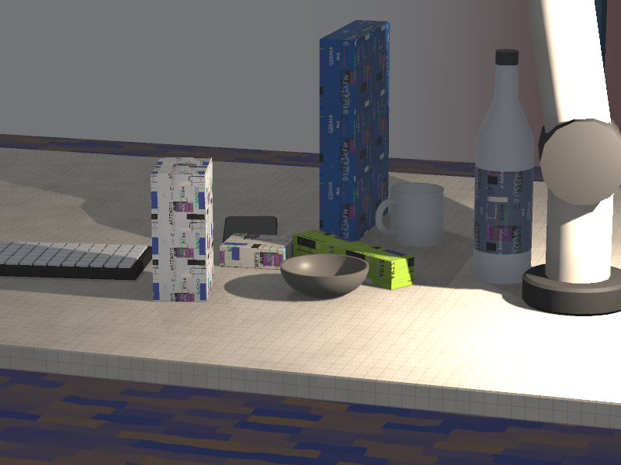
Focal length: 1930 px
<question>Point (384, 163) is how far from the camera? I need it in metres. Reply in plain English.</question>
<answer>Somewhere near 2.87 metres.</answer>
<question>How far into the scene is point (275, 174), counting from the camera? I need it in metres. Reply in plain English.</question>
<answer>The depth is 3.17 metres.</answer>
<question>Tell me the distance from the viewpoint to the mug @ (414, 215). I need it in metres. Reply in plain English.</question>
<answer>2.70 metres from the camera.</answer>
